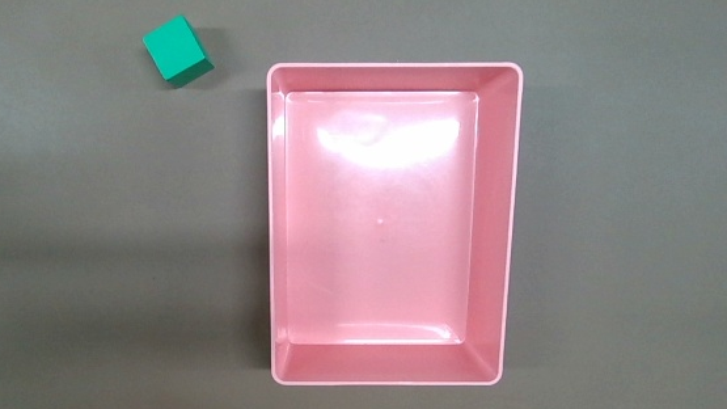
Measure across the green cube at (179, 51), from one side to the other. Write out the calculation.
Real size ≈ 5.2 cm
Opposite edges: (156, 64), (199, 40)
Size in pixels = √((199 - 156)² + (64 - 40)²) = 49 px
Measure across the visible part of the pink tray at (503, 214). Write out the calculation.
Real size ≈ 32.7 cm
Opposite edges: (394, 64), (394, 384)
Size in pixels = 384 - 64 = 320 px
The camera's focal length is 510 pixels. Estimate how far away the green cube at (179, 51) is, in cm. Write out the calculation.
Distance from the camera = focal length · real size / size in pixels = 510 · 5.2 / 49 = 54.1 cm
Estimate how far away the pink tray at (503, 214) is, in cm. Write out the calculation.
Distance from the camera = focal length · real size / size in pixels = 510 · 32.7 / 320 = 52.1 cm
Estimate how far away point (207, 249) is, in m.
0.609
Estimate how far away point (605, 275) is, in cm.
60.2
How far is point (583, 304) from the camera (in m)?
0.610
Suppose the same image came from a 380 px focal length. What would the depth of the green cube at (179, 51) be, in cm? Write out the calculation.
Distance from the camera = focal length · real size / size in pixels = 380 · 5.2 / 49 = 40.3 cm
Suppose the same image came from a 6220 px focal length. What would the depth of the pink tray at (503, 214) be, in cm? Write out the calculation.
Distance from the camera = focal length · real size / size in pixels = 6220 · 32.7 / 320 = 635.6 cm
